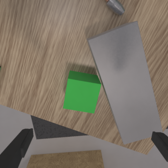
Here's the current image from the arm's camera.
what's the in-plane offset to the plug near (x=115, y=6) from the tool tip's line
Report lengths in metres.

Move 0.032 metres right and 0.087 metres up to align with the plug near (x=115, y=6).

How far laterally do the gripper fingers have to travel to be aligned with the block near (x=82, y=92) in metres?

Something like 0.004 metres left.

